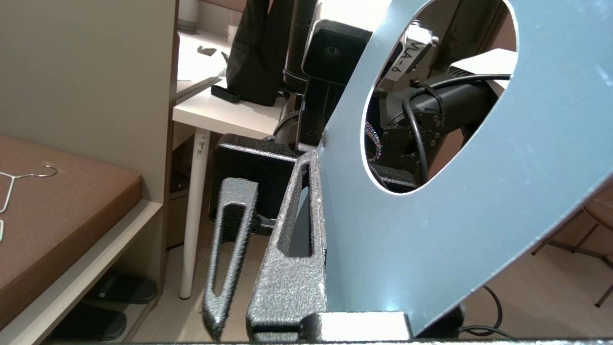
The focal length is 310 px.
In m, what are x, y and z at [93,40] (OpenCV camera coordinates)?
(-0.470, -0.307, 0.676)

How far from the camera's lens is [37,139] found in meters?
0.815

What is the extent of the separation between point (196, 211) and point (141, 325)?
440 millimetres

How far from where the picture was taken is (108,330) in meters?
0.876

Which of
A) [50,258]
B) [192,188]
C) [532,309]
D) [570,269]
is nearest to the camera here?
[50,258]

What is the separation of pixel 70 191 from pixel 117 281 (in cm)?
42.2

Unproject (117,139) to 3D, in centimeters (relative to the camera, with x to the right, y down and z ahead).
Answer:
(-48.8, -10.3, 79.4)

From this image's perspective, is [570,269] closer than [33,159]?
No

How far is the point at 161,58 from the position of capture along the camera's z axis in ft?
2.244

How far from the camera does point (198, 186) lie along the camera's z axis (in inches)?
35.23

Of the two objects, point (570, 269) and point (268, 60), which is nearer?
point (268, 60)

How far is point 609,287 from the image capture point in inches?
85.87

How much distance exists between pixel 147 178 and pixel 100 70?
0.291 metres

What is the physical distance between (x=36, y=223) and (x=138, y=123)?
0.977 ft

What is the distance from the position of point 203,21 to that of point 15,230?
1.468m

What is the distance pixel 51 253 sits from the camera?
582mm

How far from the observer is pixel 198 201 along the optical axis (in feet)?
3.024

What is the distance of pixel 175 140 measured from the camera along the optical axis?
85.8cm

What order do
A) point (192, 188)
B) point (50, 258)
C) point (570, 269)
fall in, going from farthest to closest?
point (570, 269), point (192, 188), point (50, 258)

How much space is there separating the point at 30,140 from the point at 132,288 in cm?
52.0

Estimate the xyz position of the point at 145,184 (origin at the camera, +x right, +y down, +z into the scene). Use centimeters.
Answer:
(-44.7, 1.6, 86.1)

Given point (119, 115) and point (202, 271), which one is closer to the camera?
point (119, 115)

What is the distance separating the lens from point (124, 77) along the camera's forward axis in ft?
2.332
